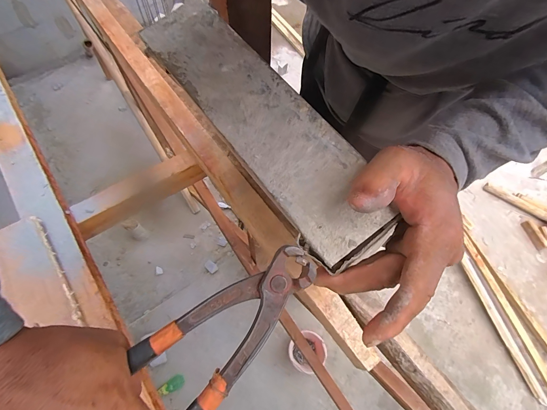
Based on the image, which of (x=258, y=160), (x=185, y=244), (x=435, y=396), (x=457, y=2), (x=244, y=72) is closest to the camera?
(x=457, y=2)

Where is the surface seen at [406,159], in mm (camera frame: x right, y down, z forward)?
(86, -29, 186)

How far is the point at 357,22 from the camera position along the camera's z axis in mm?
207

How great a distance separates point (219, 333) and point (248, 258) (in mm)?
1196

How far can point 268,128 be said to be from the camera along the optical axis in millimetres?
239

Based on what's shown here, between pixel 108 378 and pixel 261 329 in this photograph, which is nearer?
pixel 108 378

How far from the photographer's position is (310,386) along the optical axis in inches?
79.74

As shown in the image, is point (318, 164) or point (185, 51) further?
point (185, 51)

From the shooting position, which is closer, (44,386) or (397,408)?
(44,386)

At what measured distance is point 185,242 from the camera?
257.5cm

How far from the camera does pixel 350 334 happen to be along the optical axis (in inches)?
17.28

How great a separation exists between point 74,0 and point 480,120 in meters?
2.823

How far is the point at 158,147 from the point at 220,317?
5.151 feet

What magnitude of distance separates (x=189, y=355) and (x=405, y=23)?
2.418 m

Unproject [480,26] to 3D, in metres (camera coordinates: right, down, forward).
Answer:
(0.136, -0.117, 0.189)

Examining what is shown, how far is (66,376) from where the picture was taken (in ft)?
0.477

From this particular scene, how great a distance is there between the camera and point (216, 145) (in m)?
0.585

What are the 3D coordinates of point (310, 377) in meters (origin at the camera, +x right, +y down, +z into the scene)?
(0.267, 1.229, 2.055)

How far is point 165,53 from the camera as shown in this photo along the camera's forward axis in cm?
27.8

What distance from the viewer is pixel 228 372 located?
0.176m

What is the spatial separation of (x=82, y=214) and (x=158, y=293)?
76.67 inches

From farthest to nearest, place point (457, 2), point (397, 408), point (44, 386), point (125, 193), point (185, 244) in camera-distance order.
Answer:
point (185, 244), point (397, 408), point (125, 193), point (457, 2), point (44, 386)

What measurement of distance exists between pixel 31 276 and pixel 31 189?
19.0 cm
